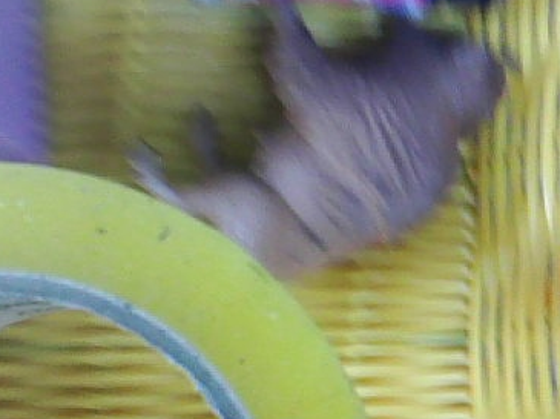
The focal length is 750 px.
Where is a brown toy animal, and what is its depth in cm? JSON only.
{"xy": [361, 160], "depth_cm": 18.4}
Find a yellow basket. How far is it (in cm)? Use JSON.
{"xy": [510, 344], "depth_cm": 20.0}
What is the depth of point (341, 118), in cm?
18.3
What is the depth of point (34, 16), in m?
0.201
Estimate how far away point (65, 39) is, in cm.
20.6
